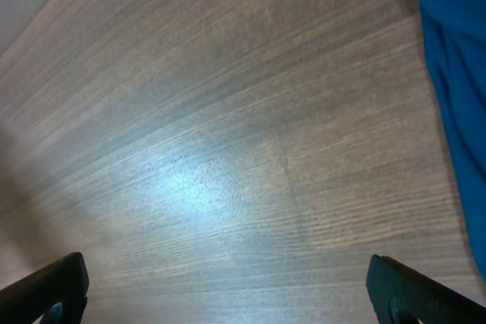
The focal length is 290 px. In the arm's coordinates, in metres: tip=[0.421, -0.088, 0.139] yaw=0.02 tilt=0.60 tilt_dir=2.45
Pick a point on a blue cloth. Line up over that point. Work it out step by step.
Blue cloth: at (473, 28)
Going straight down, the gripper lands at: (322, 198)
Offset right in the picture ≈ 0.085 m
Offset up in the picture ≈ 0.106 m
Picture right, in the arm's axes = (cos(yaw), sin(yaw)) = (cos(0.02), sin(0.02)) = (1.000, 0.020)
Picture up, in the arm's axes = (-sin(yaw), cos(yaw)) = (-0.020, 1.000)
Move = offset right × picture right + offset up × picture up = 0.085 × (1.000, 0.020) + 0.106 × (-0.020, 1.000) = (0.083, 0.108) m
Goal = tip + move = (0.421, -0.088) + (0.083, 0.108) = (0.504, 0.020) m
Length of the move = √(0.083² + 0.108²) = 0.136 m
Lined up to begin with (within 0.02 m)? 0.136 ≥ 0.02, so no
